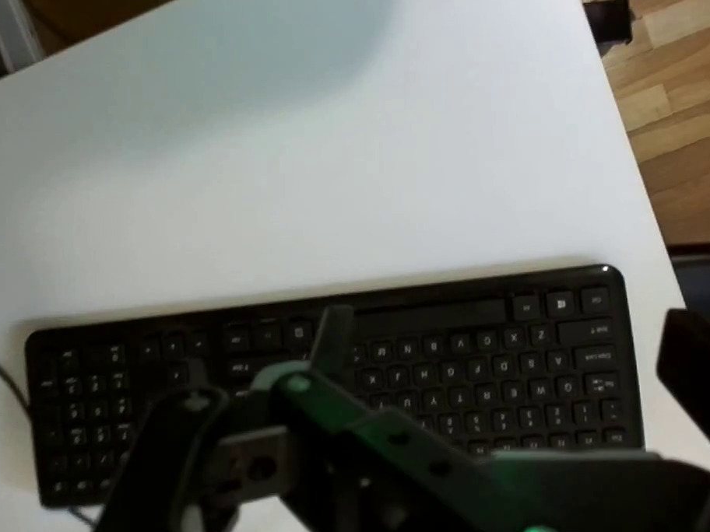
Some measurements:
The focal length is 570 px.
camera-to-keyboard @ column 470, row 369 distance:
40 centimeters
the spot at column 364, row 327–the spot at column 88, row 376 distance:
22 centimeters
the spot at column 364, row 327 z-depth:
41 centimeters
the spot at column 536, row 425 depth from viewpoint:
39 centimeters
